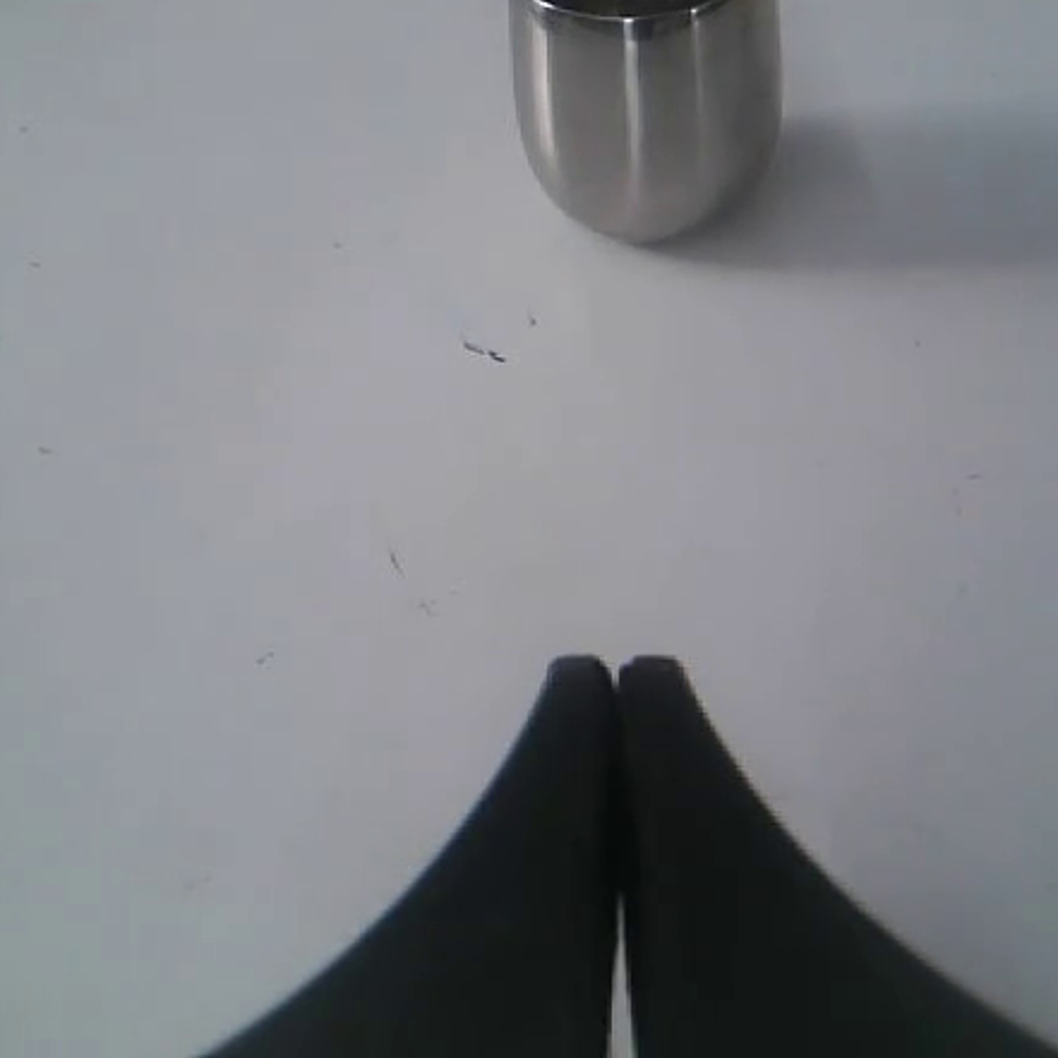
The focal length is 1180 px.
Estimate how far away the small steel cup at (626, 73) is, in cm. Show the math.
Actual size ~ 6.9 cm
Endpoints: (515, 77), (779, 68)
Size in the image = sqrt((779 - 515)**2 + (77 - 68)**2) = 264 px
Depth = focal length * actual size / size in the image = 1180 * 6.9 / 264 = 30.8 cm
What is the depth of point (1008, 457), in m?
0.280
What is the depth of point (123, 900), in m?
0.225
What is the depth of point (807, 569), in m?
0.263
